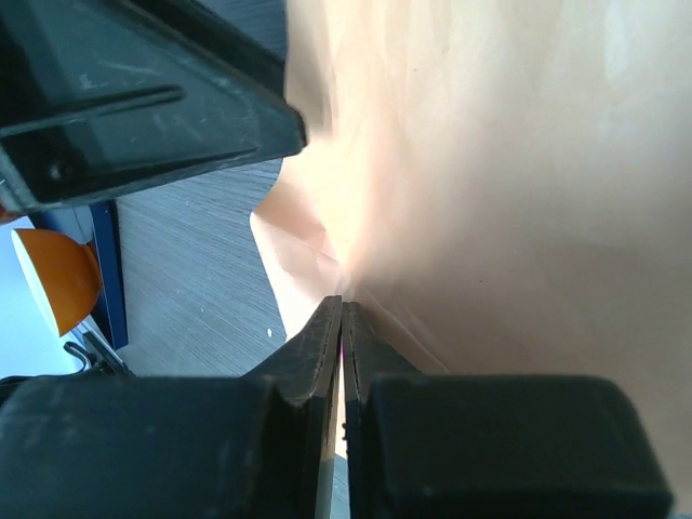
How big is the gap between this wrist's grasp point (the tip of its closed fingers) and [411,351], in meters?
0.034

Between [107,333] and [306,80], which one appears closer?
[306,80]

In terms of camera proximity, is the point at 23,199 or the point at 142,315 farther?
the point at 142,315

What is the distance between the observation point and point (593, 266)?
0.110 meters

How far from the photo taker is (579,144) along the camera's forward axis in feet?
0.339

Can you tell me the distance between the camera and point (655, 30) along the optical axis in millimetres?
87

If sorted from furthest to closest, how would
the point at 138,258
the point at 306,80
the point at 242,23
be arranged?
the point at 138,258
the point at 242,23
the point at 306,80

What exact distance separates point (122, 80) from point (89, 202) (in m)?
0.039

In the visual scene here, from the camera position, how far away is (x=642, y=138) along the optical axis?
0.094 metres

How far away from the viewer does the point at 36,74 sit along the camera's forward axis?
4.54 inches

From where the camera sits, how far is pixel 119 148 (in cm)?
12.8

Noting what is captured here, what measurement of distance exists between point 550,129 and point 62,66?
0.432 feet

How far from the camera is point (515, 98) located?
109 millimetres

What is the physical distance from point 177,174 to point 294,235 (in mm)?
55

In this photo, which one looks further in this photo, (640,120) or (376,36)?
(376,36)

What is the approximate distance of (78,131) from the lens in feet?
0.408

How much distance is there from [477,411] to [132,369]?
53.8cm

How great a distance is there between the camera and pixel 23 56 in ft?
0.369

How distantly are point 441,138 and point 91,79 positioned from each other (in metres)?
0.101

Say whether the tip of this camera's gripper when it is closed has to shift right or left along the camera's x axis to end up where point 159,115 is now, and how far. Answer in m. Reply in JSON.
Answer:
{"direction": "left", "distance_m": 0.053}

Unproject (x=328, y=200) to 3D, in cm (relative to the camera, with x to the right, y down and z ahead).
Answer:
(-0.7, -2.2, 16.3)

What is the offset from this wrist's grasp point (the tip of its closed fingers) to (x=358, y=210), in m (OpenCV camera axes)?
(0.007, -0.036, 0.005)

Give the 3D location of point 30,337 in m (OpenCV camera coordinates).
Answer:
(-0.556, 0.138, 0.734)

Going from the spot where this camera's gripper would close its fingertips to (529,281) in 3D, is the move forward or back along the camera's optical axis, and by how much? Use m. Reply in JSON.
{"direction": "back", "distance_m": 0.026}

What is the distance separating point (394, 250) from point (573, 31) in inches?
3.19

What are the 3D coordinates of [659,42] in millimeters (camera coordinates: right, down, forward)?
(65, -45, 88)

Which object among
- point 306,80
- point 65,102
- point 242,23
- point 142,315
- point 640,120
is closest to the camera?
point 640,120
